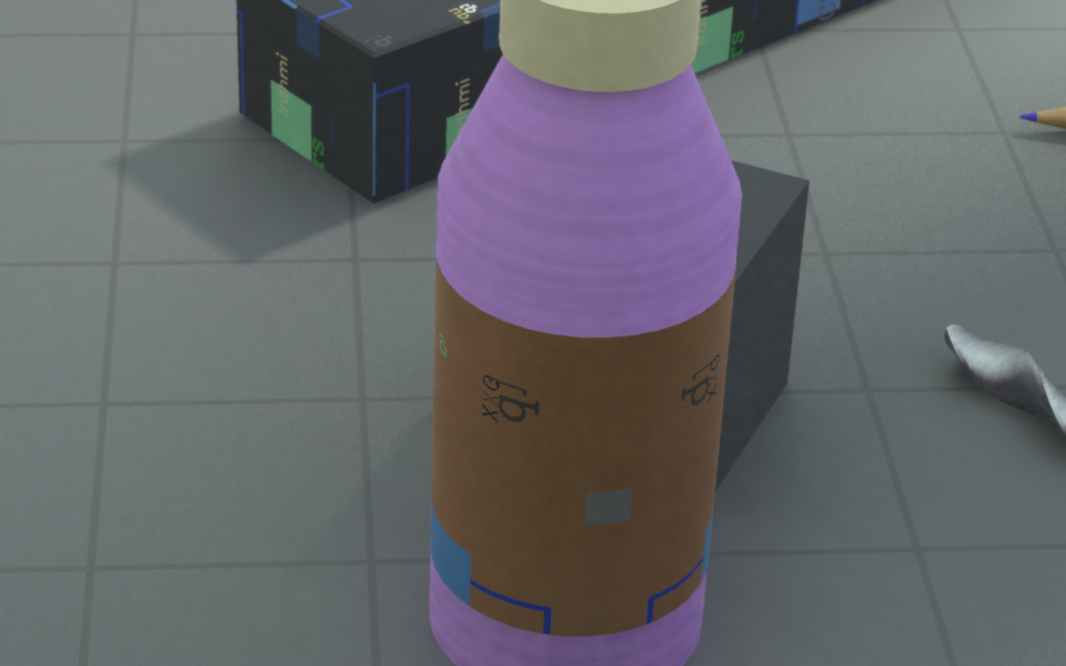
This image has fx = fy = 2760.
Prompt: Compute the depth of the bottle at 580,343 in camera coordinates. (in cm) A rough figure will do. Say it as you would aloud.
Response: Forty-two centimetres

Prompt: Give me the range from the camera to pixel 778,616. (in cm) A rough figure will do. Say it as you would aloud.
Response: Forty-eight centimetres

Prompt: Of pixel 696,284 and pixel 889,583, which has the smaller depth?
Response: Pixel 696,284

Prompt: Between pixel 726,463 and pixel 935,211, which is nearer the lens?
Response: Pixel 726,463

Prompt: In this picture, how far from the camera is pixel 1051,533 in cm? A rough figure will do. Say it as you would aloud.
Response: Fifty-one centimetres

Prompt: Let me know the depth of pixel 470,37. (in cm) A rough figure will do. Say it as you would aloud.
Response: Fifty-nine centimetres

